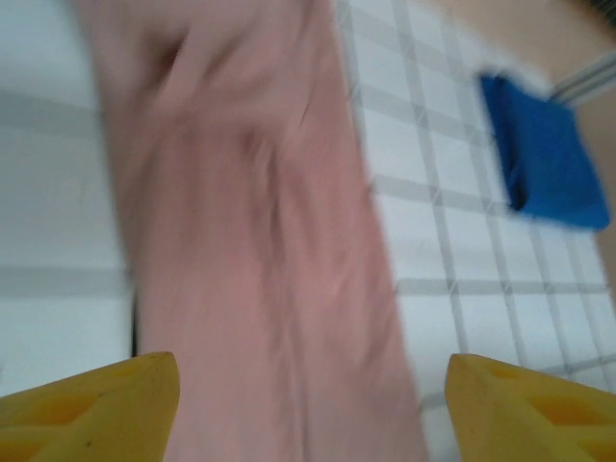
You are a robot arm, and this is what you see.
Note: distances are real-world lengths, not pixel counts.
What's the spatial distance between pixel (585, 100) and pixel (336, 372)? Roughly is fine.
75 cm.
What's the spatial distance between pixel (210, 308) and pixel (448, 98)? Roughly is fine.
40 cm.
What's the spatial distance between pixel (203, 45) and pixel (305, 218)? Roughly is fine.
16 cm.
